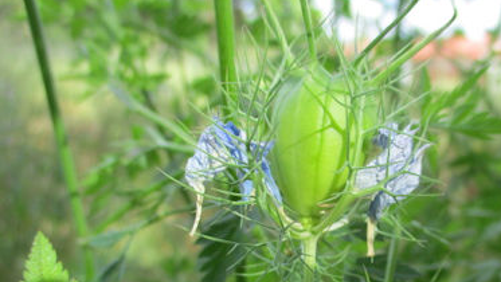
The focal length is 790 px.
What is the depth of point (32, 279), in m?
0.133
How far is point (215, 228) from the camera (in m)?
0.162
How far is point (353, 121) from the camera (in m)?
0.125
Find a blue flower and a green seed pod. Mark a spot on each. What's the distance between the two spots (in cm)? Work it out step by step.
Blue flower: pixel (390, 173), depth: about 13.5 cm
Green seed pod: pixel (316, 141), depth: about 12.3 cm
Offset in the image plane: about 1.3 cm
Depth offset = 13.5 - 12.3 = 1.2 cm
Total distance = sqrt(offset in the image plane^2 + depth offset^2) = sqrt(1.3^2 + 1.2^2) = 1.8 cm
